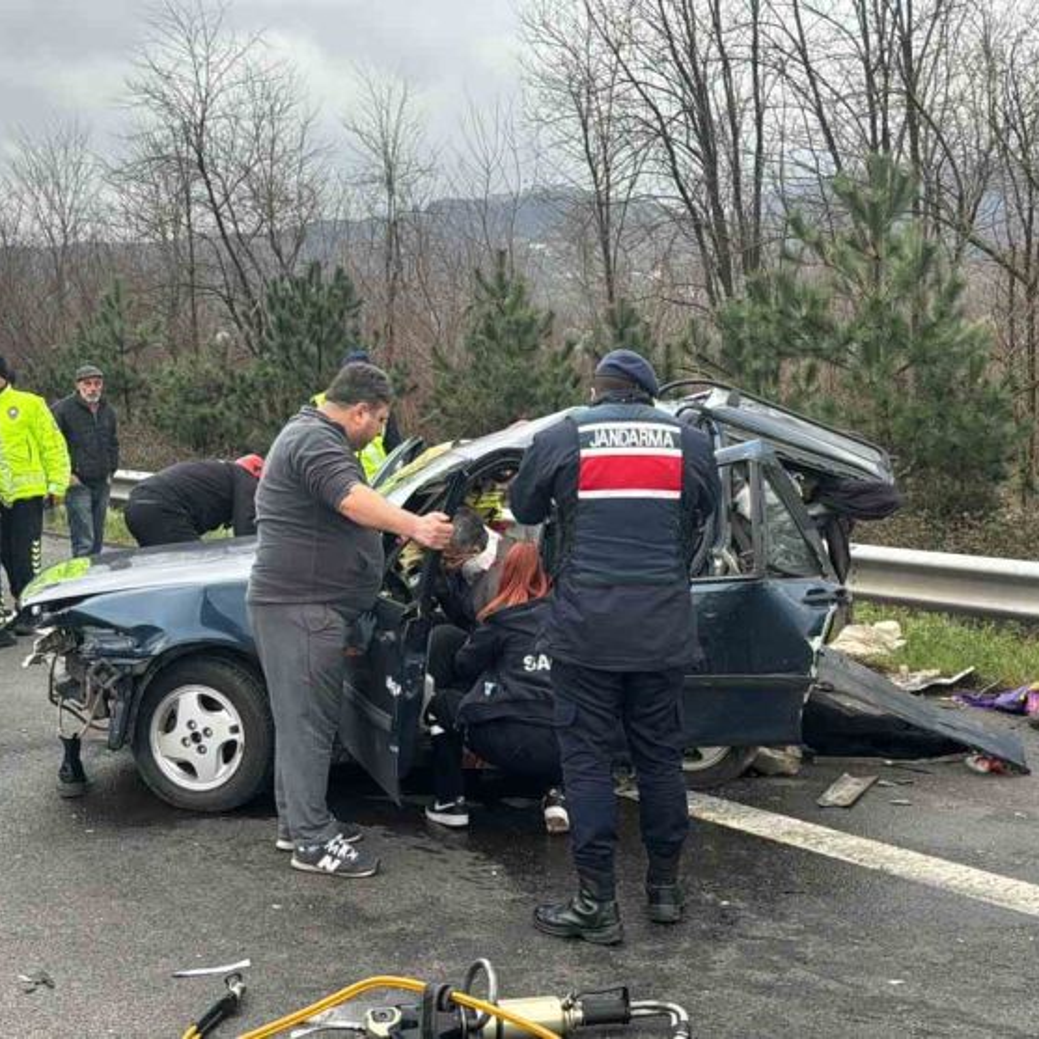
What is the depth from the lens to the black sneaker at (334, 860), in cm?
488.7
